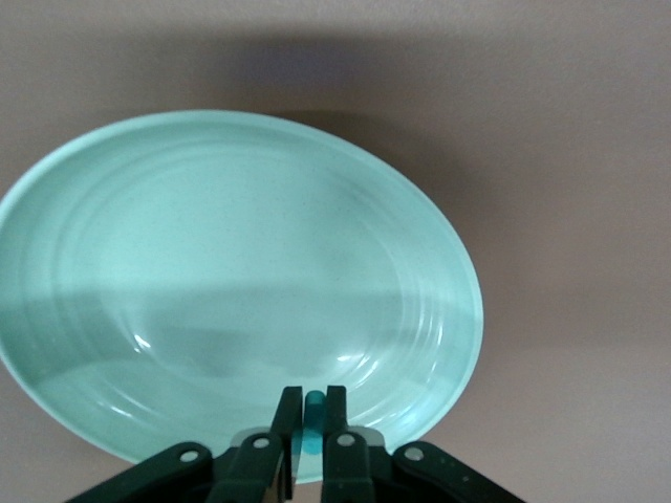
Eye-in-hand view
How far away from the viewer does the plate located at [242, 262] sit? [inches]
6.8
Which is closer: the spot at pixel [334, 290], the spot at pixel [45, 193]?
spot at pixel [45, 193]
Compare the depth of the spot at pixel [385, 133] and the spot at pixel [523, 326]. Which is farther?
spot at pixel [523, 326]
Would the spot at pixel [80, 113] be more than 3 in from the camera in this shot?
yep
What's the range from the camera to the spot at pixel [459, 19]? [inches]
5.1
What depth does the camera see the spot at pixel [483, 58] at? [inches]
5.4
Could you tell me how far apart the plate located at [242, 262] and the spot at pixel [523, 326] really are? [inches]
5.5
